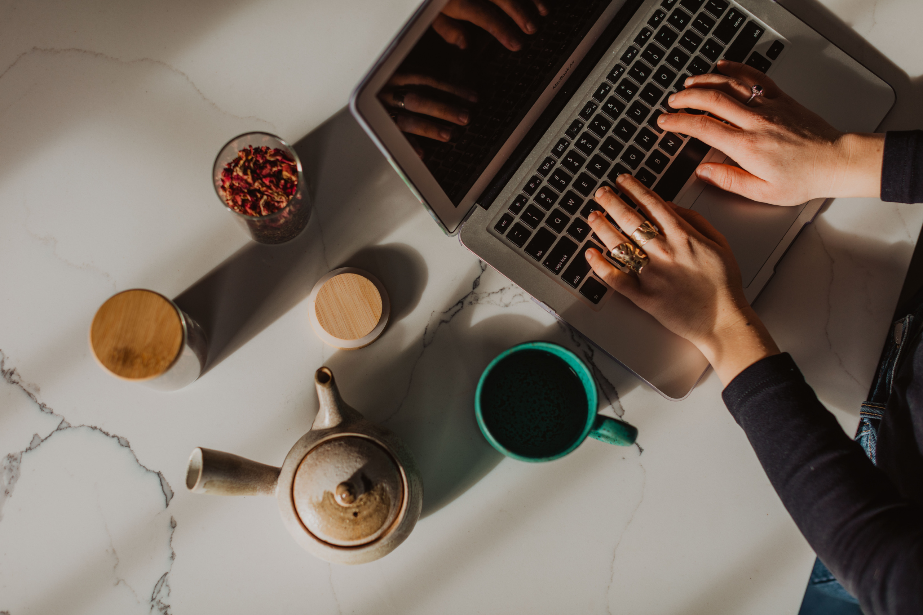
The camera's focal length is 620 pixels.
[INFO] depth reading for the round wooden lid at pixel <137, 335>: 46.7 centimeters
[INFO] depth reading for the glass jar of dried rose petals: 50.7 centimeters
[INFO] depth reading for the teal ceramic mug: 52.8 centimeters
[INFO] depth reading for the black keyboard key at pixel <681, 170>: 55.7 centimeters
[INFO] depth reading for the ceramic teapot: 42.4 centimeters
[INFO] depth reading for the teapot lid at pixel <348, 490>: 40.4 centimeters
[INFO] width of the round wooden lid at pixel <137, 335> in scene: 7.1 centimeters
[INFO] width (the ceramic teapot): 16.6 centimeters
